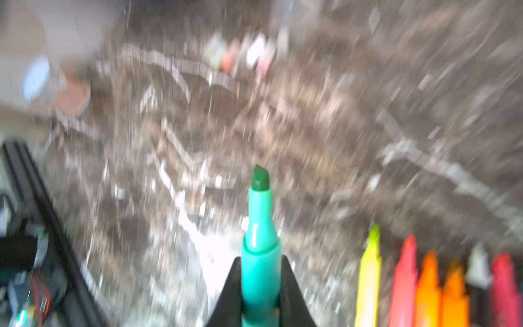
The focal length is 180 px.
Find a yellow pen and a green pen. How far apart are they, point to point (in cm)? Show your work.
Yellow pen: pixel (371, 259), depth: about 16.8 cm
Green pen: pixel (260, 244), depth: about 7.1 cm
Gap across the image: about 11.5 cm
Depth gap = 16.8 - 7.1 = 9.7 cm
Distance = sqrt(gap across the image^2 + depth gap^2) = sqrt(11.5^2 + 9.7^2) = 15.0 cm
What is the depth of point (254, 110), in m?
0.254
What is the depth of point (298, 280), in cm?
19.0
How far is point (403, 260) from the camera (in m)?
0.163
